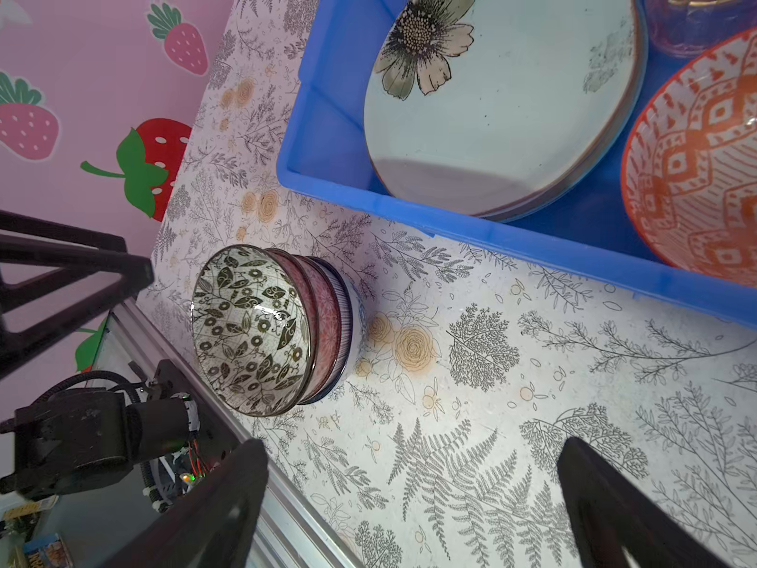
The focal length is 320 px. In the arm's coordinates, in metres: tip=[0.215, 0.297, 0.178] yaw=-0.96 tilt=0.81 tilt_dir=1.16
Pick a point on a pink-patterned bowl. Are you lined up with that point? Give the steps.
Pink-patterned bowl: at (748, 174)
Where the gripper would land if lowered straight down: (516, 389)
Offset right in the image: about 0.138 m
Offset up in the image: about 0.117 m
Image right, in the arm's axes = (cos(yaw), sin(yaw)) = (cos(-0.96), sin(-0.96)) = (0.574, -0.819)
Image up, in the arm's axes = (-sin(yaw), cos(yaw)) = (0.819, 0.574)
Move = offset right * image right + offset up * image up = 0.138 * (0.574, -0.819) + 0.117 * (0.819, 0.574) = (0.175, -0.046) m
Goal = tip + move = (0.215, 0.297) + (0.175, -0.046) = (0.390, 0.251) m
Length of the move = sqrt(0.175^2 + (-0.046)^2) = 0.181 m
Lined up (within 0.02 m)? 0.181 >= 0.02, so no
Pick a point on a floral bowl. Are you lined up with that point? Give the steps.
Floral bowl: at (250, 320)
Where the gripper would land if lowered straight down: (516, 389)
Offset right in the image: about -0.207 m
Offset up in the image: about 0.051 m
Image right, in the arm's axes = (cos(yaw), sin(yaw)) = (cos(-0.96), sin(-0.96)) = (0.574, -0.819)
Image up, in the arm's axes = (-sin(yaw), cos(yaw)) = (0.819, 0.574)
Move = offset right * image right + offset up * image up = -0.207 * (0.574, -0.819) + 0.051 * (0.819, 0.574) = (-0.077, 0.199) m
Goal = tip + move = (0.215, 0.297) + (-0.077, 0.199) = (0.138, 0.496) m
Length of the move = sqrt((-0.077)^2 + 0.199^2) = 0.213 m
Lined up (within 0.02 m)? 0.213 >= 0.02, so no
